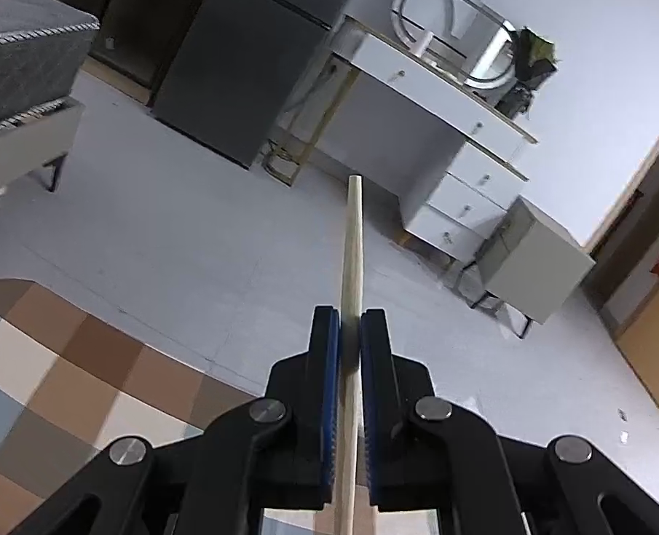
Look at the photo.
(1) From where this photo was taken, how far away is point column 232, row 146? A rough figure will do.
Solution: 1.7 metres
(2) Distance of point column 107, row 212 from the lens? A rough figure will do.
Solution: 1.1 metres
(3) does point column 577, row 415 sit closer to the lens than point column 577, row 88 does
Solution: yes
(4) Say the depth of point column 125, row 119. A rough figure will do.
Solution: 1.5 metres
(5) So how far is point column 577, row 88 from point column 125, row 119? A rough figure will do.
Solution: 2.2 metres
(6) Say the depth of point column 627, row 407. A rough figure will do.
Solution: 1.9 metres
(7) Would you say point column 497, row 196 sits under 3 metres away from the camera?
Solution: yes
